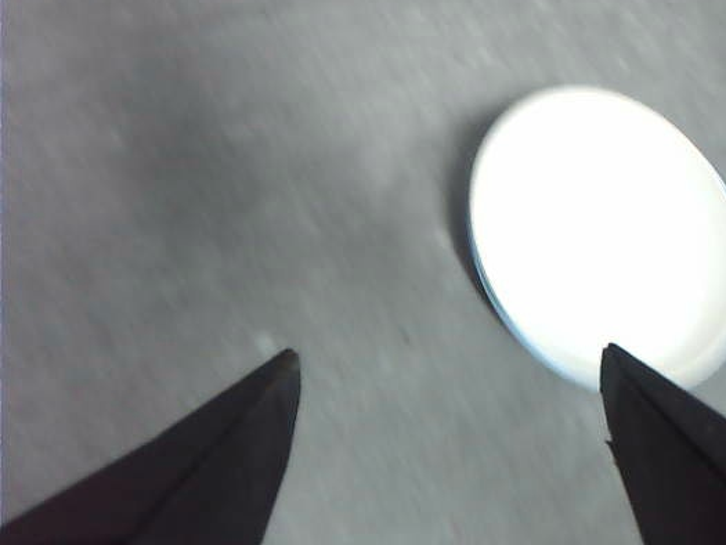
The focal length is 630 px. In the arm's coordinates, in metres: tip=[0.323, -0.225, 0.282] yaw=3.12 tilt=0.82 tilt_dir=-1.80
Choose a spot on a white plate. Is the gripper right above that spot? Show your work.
White plate: at (609, 228)
Where the gripper would land: (357, 460)
Error right in the picture ≈ 0.164 m
Error up in the picture ≈ 0.151 m
Picture right, in the arm's axes = (cos(yaw), sin(yaw)) = (cos(3.12), sin(3.12)) = (-1.000, 0.022)
Picture up, in the arm's axes = (-sin(yaw), cos(yaw)) = (-0.022, -1.000)
Move = error right × picture right + error up × picture up = 0.164 × (-1.000, 0.022) + 0.151 × (-0.022, -1.000) = (-0.167, -0.147) m
Goal = tip + move = (0.323, -0.225) + (-0.167, -0.147) = (0.156, -0.372) m
Length of the move = √((-0.167)² + (-0.147)²) = 0.222 m
Lined up (within 0.02 m)? 0.222 ≥ 0.02, so no
